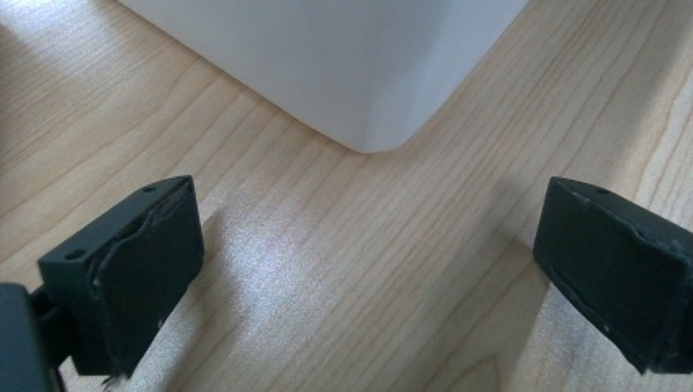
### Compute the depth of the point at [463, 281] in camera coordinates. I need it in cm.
9.7

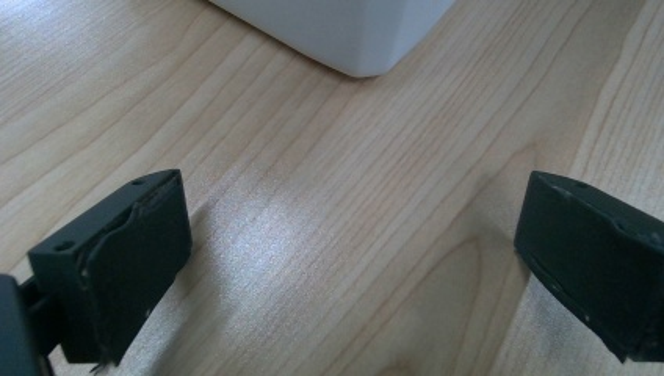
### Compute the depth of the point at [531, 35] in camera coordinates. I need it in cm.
13.4

